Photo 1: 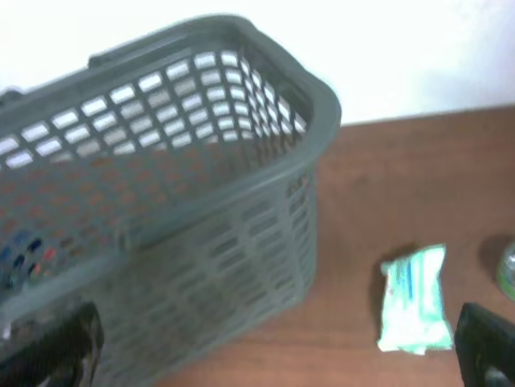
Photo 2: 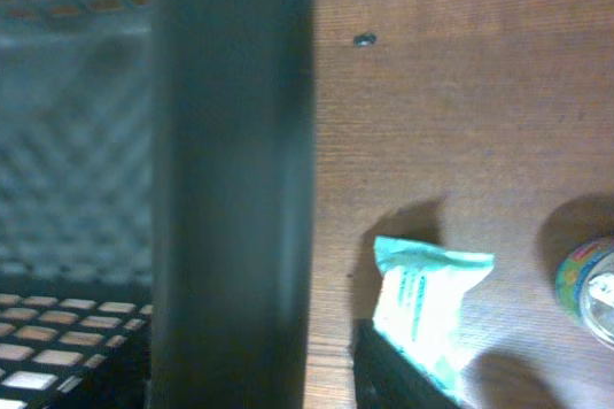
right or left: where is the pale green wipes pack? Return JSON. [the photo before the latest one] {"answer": "right"}
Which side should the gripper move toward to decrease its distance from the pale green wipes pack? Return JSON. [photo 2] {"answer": "right"}
